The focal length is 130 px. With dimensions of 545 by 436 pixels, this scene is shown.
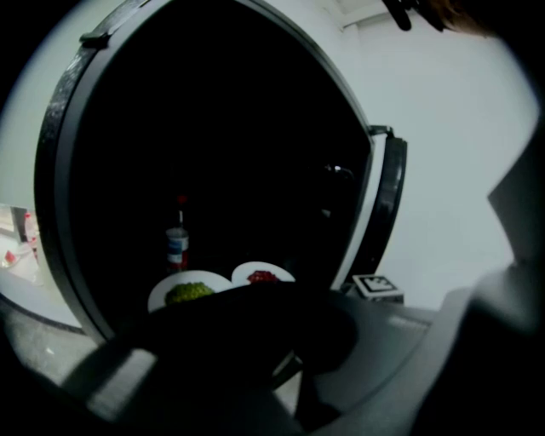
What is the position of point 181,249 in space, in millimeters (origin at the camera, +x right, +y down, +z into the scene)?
(-230, 81, 274)

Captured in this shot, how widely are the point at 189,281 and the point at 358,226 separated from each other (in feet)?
1.111

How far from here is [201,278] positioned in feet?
0.723

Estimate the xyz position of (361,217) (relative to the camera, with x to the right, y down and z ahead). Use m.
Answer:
(0.168, 0.000, 0.219)

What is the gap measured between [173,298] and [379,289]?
309mm

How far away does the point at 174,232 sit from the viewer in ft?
0.862

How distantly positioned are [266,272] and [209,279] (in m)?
0.135

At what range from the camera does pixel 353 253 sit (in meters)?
0.223

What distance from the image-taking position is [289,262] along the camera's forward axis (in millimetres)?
327

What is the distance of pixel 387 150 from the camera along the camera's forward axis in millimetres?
180

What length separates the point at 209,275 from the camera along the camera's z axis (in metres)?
0.237

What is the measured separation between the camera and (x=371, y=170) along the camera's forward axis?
20.4 cm

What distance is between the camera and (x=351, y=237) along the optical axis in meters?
0.225

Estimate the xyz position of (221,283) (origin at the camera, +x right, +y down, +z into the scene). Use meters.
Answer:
(-0.104, 0.131, 0.229)

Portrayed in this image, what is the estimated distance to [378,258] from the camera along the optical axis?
18.8 centimetres
